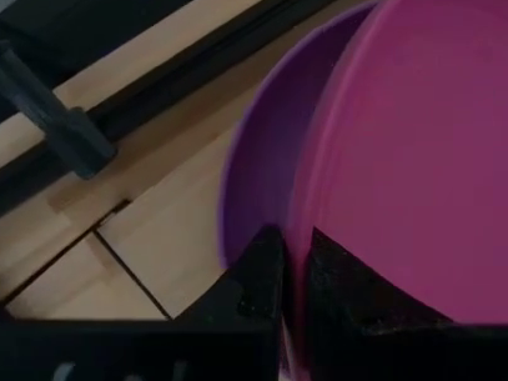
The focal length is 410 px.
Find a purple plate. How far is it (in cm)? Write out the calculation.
Pixel: (261, 184)
Edges: (224, 266), (325, 24)
Apparent size = √((325 − 224)² + (266 − 24)²) = 262 px
Physical size ≈ 10.8 cm
Distance from the camera = focal length × physical size ÷ apparent size = 410 × 10.8 ÷ 262 = 16.9 cm
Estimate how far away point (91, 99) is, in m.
0.215
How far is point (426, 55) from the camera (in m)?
0.131
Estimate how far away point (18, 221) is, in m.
0.228
